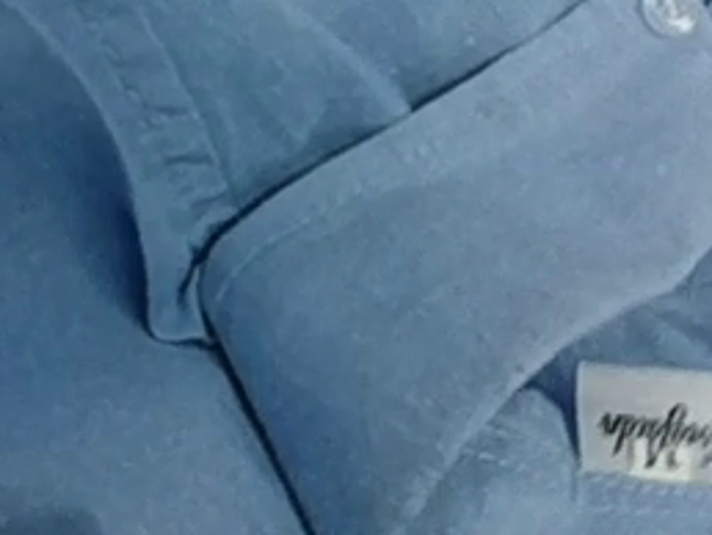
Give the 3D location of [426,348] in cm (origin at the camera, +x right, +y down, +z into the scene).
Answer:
(0.9, 1.0, 11.6)

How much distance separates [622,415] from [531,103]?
0.050m

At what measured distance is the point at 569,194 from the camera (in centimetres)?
13.7

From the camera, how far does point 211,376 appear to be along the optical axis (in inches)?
4.56

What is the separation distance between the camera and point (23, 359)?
0.328 ft

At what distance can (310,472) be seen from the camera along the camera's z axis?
4.35 inches

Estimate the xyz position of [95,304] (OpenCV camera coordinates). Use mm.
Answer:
(-31, 5, 110)

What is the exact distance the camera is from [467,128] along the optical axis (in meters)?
0.136

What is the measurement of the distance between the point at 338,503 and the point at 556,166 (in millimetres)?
61

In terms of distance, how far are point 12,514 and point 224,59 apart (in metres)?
0.064

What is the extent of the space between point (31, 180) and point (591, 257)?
7.6 cm

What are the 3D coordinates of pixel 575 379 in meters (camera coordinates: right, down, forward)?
(0.034, 0.017, 0.145)

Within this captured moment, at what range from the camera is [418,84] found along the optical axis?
0.139 metres

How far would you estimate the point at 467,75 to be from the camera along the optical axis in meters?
0.143

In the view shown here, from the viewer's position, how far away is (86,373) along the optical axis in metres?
0.104

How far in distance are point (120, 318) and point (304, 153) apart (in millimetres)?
34

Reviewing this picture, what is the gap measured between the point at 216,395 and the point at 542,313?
4.3 cm

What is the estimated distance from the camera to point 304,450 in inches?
4.38
